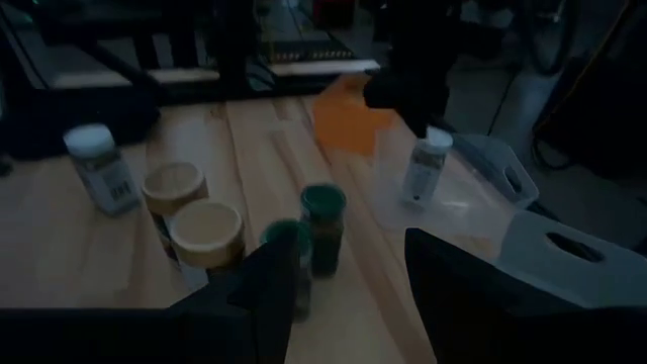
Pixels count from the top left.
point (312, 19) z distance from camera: 3993mm.
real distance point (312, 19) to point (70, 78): 3771mm.
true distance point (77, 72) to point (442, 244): 896mm.
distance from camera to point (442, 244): 91mm.
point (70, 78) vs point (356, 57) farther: Point (356, 57).
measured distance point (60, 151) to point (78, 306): 294mm.
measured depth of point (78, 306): 325mm.
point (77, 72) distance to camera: 720mm.
